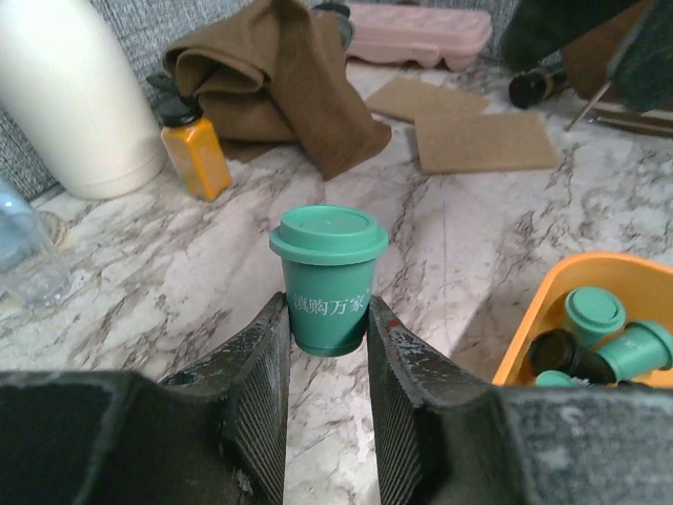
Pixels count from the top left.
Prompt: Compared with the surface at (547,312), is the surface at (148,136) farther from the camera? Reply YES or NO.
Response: YES.

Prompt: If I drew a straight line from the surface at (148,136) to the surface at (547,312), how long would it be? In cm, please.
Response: 45.5 centimetres.

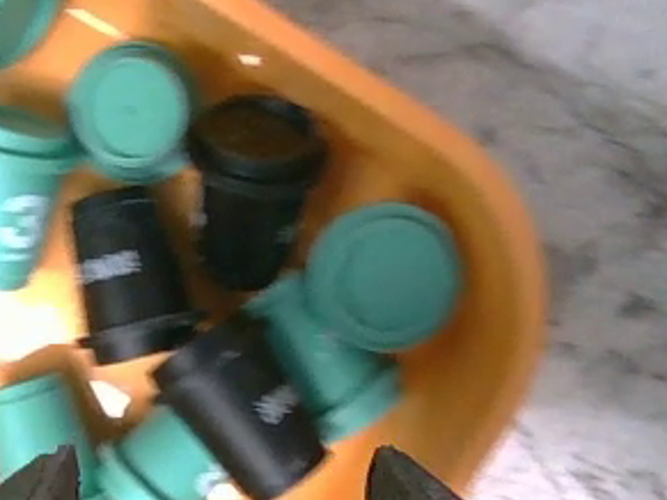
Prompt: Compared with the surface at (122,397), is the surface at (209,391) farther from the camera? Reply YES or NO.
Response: NO.

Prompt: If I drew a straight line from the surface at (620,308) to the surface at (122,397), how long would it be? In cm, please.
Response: 14.9 centimetres.

